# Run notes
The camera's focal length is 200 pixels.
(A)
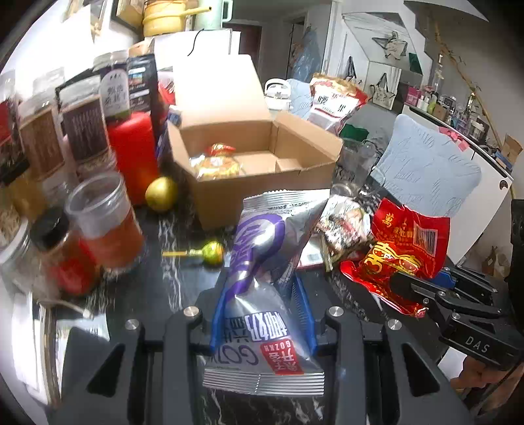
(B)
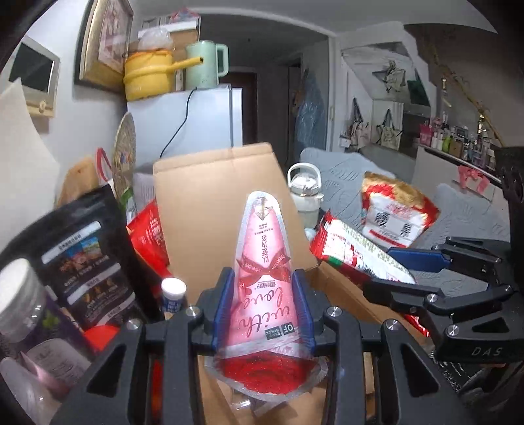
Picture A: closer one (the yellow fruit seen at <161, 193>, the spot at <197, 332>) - the spot at <197, 332>
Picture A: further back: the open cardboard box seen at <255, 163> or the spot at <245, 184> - the open cardboard box seen at <255, 163>
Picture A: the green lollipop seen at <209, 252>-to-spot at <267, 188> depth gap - 4.2 centimetres
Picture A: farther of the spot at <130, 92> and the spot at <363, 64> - the spot at <363, 64>
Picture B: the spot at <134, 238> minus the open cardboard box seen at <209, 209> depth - 4.6 centimetres
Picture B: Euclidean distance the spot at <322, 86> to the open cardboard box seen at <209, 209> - 200.7 centimetres
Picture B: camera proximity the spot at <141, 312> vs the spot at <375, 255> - the spot at <375, 255>
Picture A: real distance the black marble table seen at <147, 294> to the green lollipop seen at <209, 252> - 9.7 centimetres
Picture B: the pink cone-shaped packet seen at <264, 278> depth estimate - 11.9 centimetres
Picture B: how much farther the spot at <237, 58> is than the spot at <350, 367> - 227.4 centimetres
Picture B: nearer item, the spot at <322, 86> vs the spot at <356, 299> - the spot at <356, 299>
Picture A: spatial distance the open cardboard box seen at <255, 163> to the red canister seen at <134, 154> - 27.1 centimetres
